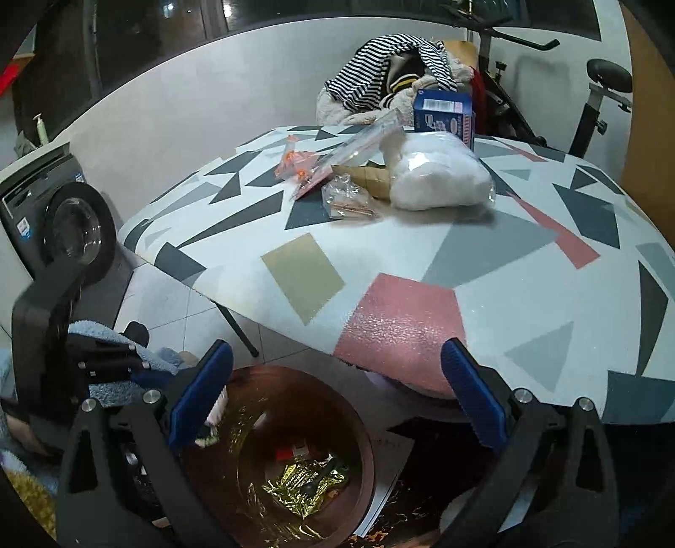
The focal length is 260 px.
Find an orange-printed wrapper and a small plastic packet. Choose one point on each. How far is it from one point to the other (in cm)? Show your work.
Orange-printed wrapper: pixel (301, 166), depth: about 32.1 cm
Small plastic packet: pixel (347, 198), depth: about 23.0 cm
Gap across the image: about 9.1 cm
Depth gap = 32.1 - 23.0 = 9.1 cm
Straight-line distance = sqrt(gap across the image^2 + depth gap^2) = sqrt(9.1^2 + 9.1^2) = 12.9 cm
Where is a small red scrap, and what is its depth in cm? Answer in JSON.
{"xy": [283, 453], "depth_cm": 40.2}
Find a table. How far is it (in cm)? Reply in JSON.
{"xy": [422, 261], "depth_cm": 18.7}
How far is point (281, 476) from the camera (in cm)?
37.2
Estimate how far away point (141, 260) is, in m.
1.210
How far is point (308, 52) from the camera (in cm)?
88.4
